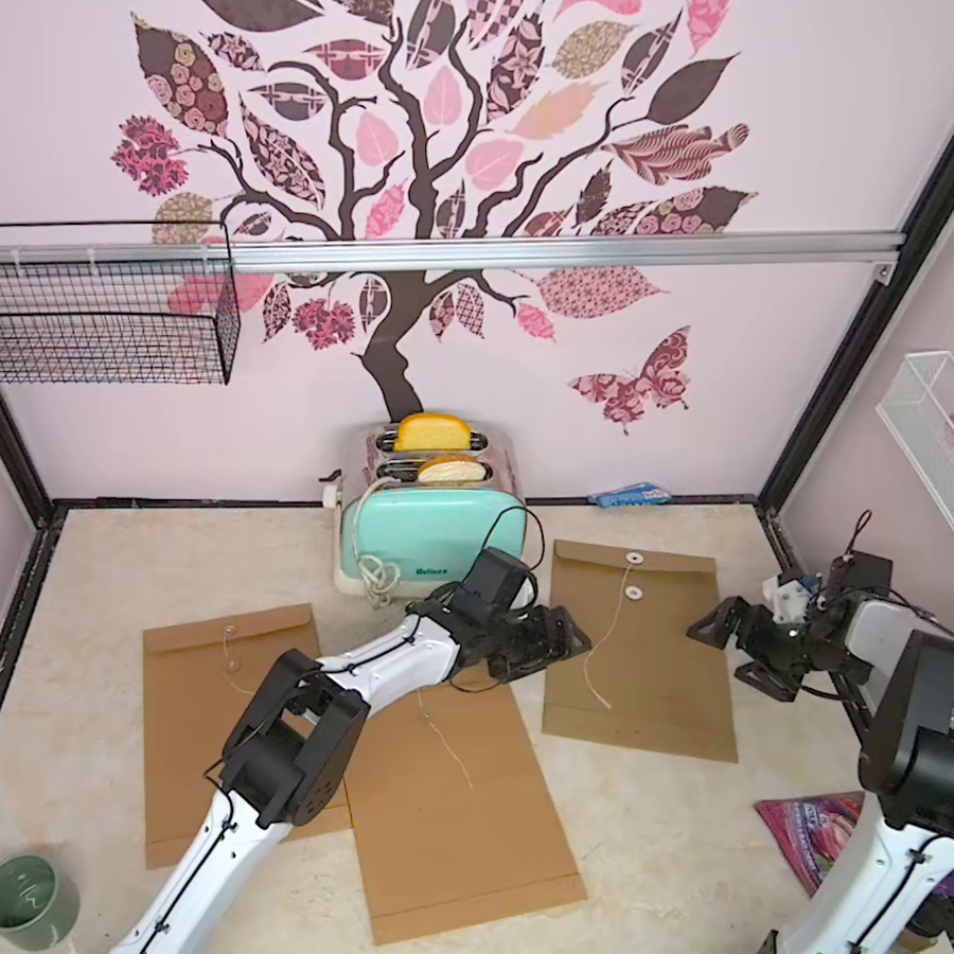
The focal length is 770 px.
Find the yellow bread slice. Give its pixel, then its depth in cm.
(417, 433), 104.4 cm
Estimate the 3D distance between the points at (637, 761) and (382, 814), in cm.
33.0
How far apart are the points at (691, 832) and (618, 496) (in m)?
0.54
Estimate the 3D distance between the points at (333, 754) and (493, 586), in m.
0.31
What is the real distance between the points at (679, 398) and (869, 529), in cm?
33.1
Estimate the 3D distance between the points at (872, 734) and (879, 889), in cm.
11.9
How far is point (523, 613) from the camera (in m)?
0.92
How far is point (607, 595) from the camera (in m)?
1.12
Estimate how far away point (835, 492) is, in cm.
117.0
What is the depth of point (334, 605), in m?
1.10
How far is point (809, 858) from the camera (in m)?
0.85
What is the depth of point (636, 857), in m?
0.88
